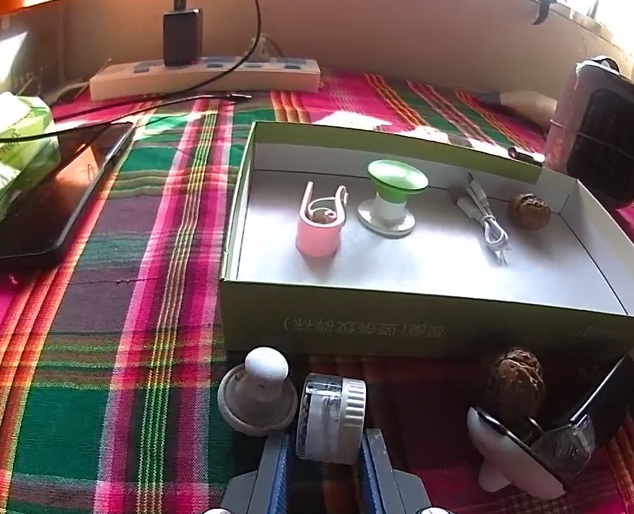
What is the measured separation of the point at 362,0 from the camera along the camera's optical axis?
18.92 inches

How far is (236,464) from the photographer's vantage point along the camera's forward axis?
113 mm

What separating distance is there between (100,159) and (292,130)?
130 mm

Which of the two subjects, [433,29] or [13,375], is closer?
[13,375]

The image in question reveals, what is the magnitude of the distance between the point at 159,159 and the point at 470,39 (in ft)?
1.632

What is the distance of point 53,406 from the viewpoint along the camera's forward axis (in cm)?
11.7

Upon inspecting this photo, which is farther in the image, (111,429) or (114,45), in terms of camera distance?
(114,45)

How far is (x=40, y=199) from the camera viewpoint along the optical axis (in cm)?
20.1

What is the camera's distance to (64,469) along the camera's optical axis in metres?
0.100

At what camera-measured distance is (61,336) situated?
14.1cm

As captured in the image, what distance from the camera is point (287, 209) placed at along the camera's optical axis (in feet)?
0.720

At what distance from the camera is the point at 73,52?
453mm

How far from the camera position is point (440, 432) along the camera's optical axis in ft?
0.425

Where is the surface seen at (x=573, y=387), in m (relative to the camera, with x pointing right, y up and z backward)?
(0.121, -0.055, -0.152)

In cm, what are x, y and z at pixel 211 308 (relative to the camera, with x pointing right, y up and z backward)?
(-4.3, -2.1, -16.0)

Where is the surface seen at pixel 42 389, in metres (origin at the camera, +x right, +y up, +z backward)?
(-0.107, -0.045, -0.122)

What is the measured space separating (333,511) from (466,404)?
68 mm

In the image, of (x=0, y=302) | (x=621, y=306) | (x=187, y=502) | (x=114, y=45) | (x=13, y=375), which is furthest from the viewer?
(x=114, y=45)

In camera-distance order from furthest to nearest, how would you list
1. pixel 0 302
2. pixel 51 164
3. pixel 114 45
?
pixel 114 45
pixel 51 164
pixel 0 302

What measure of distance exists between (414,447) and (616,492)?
99 mm

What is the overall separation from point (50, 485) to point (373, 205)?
20.2cm

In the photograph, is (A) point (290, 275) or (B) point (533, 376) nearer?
(B) point (533, 376)

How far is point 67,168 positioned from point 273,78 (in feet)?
0.786
